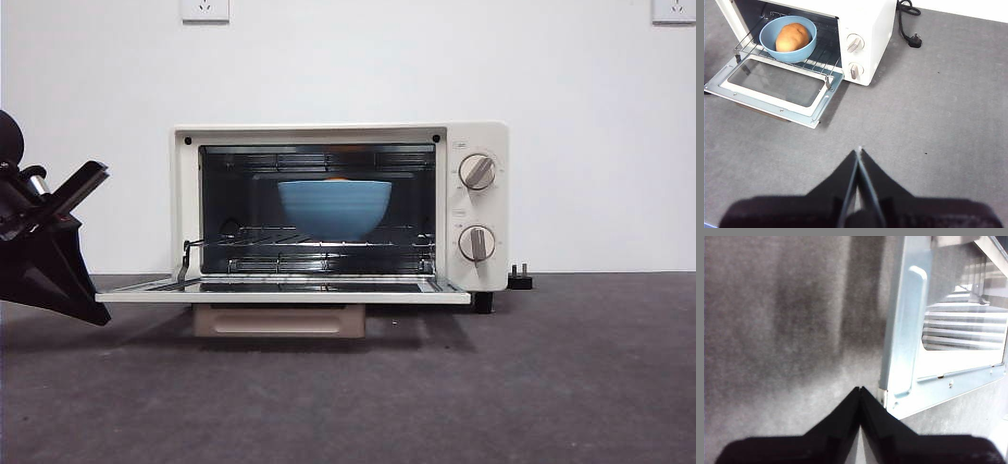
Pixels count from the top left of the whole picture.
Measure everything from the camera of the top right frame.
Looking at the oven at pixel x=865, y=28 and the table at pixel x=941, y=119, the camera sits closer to the oven.
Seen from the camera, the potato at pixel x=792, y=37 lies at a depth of 44 cm.
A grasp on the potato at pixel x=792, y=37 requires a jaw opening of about 7 cm.
